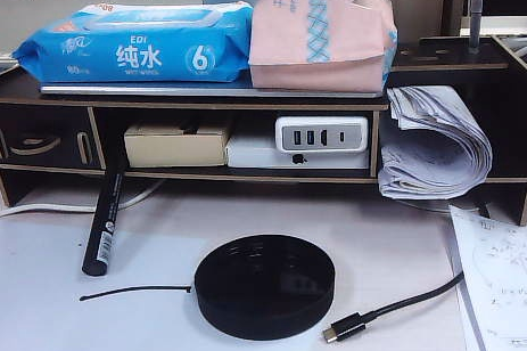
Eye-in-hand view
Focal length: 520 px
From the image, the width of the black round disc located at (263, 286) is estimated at 9.6 cm.
